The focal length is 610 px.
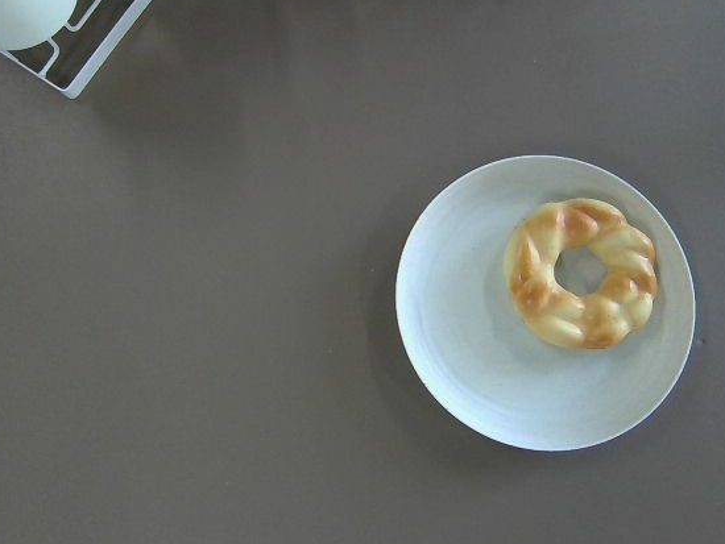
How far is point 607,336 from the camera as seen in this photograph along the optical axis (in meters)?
0.41

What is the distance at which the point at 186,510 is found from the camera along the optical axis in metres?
0.42

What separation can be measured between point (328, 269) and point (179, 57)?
0.20 meters

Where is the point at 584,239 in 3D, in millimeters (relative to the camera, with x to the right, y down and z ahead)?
(154, -23, 425)

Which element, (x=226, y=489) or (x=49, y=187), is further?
(x=49, y=187)

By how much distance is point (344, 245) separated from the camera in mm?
444

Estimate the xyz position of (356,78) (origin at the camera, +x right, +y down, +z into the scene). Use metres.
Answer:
(-0.004, -0.147, 0.462)

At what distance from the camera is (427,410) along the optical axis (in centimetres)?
42.6

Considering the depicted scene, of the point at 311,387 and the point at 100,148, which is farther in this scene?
the point at 100,148

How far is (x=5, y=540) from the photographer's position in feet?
1.37

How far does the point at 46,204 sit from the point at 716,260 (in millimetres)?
489

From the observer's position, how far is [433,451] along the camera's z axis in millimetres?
422

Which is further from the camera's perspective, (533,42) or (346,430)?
(533,42)

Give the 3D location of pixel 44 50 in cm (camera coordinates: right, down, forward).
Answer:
(-23.9, -16.6, 45.8)

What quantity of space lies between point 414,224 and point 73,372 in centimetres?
26.4

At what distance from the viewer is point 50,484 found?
0.42 m

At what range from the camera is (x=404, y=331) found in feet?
1.35

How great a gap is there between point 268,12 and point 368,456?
34.0cm

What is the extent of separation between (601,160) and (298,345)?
0.26m

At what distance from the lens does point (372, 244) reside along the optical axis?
0.44m

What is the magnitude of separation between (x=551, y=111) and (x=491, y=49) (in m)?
0.07
